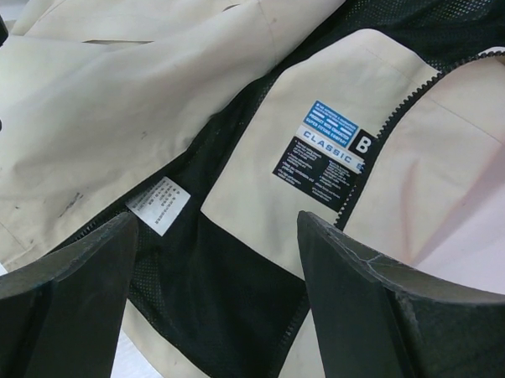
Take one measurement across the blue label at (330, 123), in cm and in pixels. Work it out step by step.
True size ≈ 3.7 cm
Edge pixels: (310, 111), (351, 137)
Size in pixels = √((351 - 310)² + (137 - 111)²) = 49 px
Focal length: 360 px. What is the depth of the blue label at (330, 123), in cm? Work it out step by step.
Distance from the camera = focal length × true size / size in pixels = 360 × 3.7 / 49 = 27.2 cm
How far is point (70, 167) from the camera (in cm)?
27.9
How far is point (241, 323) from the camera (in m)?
0.26
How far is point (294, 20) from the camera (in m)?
0.27
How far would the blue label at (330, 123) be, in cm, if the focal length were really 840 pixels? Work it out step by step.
Distance from the camera = focal length × true size / size in pixels = 840 × 3.7 / 49 = 63.4 cm
